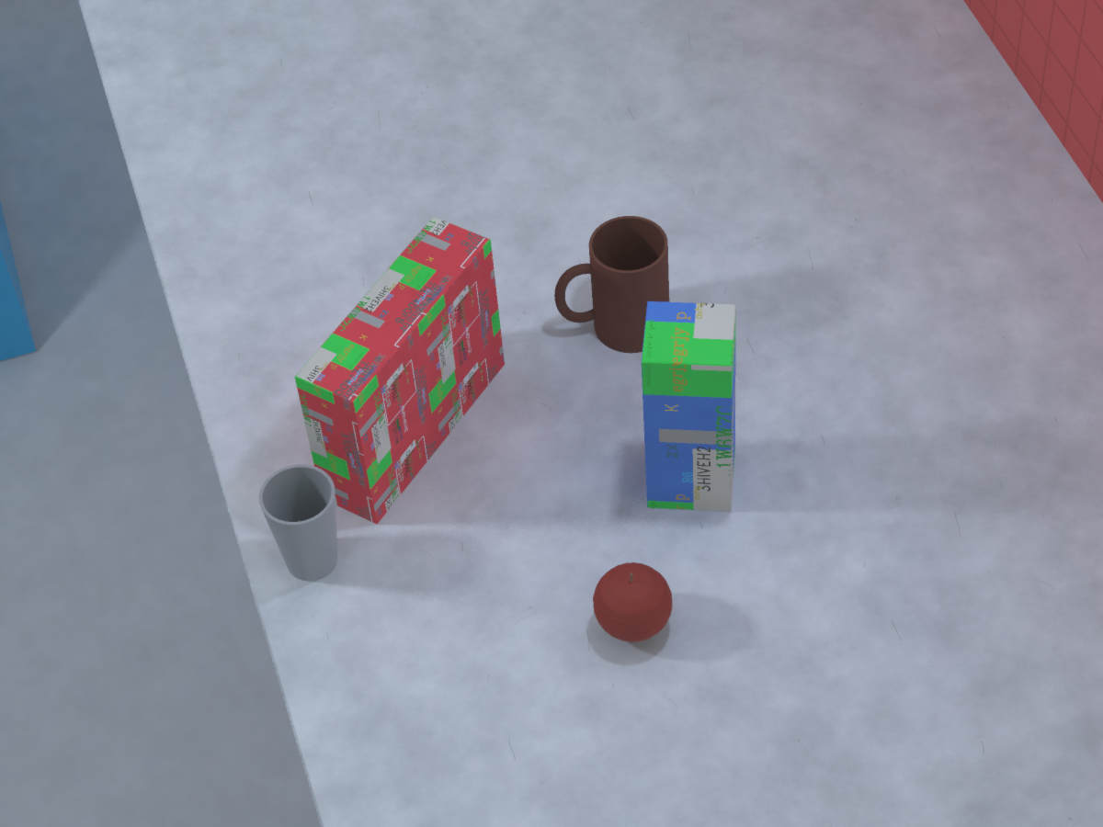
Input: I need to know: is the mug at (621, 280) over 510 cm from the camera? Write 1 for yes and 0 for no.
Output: 0
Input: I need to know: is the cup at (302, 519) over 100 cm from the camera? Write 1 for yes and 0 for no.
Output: 1
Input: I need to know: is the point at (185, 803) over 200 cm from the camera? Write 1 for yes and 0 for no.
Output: 1
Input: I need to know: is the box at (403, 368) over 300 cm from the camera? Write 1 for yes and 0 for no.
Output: 0
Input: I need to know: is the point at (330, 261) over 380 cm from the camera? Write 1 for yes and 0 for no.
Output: 0
